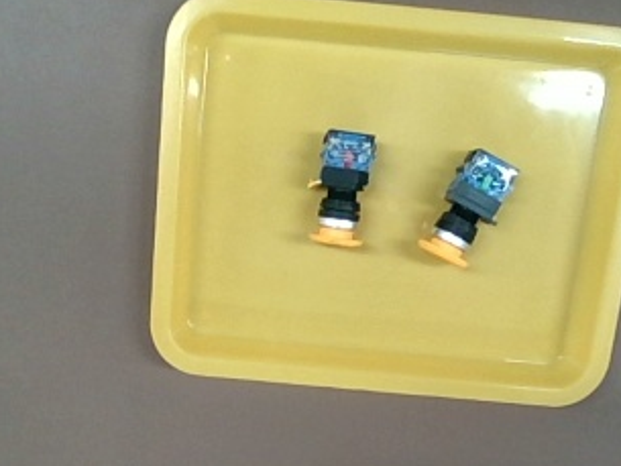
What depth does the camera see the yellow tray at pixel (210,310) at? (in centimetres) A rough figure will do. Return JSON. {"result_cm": 59}
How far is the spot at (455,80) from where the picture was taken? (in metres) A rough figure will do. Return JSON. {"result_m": 0.58}
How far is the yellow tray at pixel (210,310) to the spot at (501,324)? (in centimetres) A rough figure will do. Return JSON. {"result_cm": 22}
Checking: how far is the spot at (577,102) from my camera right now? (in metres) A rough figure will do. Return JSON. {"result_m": 0.59}
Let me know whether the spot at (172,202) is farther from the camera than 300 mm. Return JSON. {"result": true}
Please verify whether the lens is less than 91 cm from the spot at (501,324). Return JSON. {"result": true}
